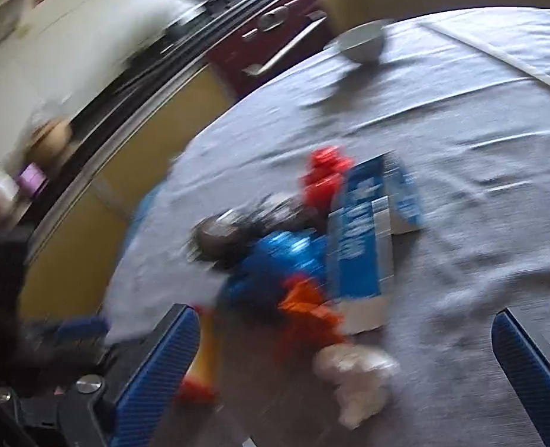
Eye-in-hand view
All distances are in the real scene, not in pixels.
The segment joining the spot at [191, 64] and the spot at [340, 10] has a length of 78.3 cm.
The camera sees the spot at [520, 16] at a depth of 44.7 cm.
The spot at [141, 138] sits 79.1 cm from the camera.
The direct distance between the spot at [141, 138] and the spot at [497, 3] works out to 139.5 cm.
